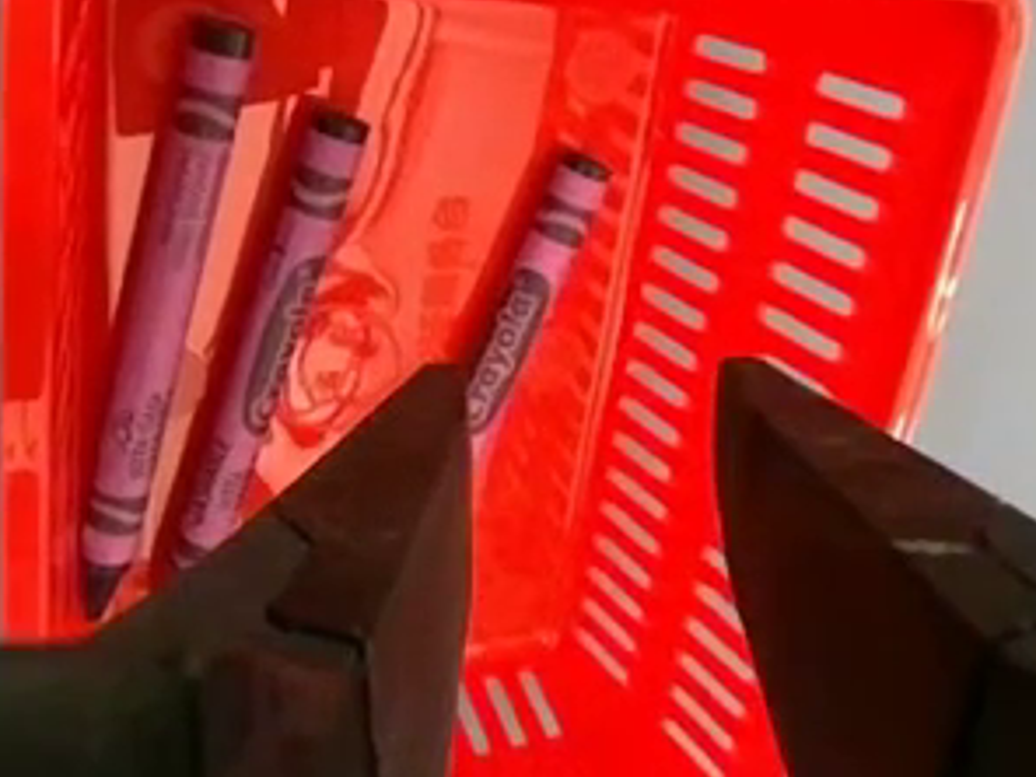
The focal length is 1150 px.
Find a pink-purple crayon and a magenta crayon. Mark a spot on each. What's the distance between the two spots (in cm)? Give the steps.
Pink-purple crayon: pixel (334, 138), depth ≈ 15.6 cm
Magenta crayon: pixel (187, 169), depth ≈ 14.9 cm
Offset across the image ≈ 1.9 cm
Depth offset = 15.6 - 14.9 = 0.7 cm
Distance = √(offset across the image² + depth offset²) = √(1.9² + 0.7²) = 2.0 cm
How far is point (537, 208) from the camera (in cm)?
18.2
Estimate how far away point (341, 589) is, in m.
0.064
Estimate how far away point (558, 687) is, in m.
0.210
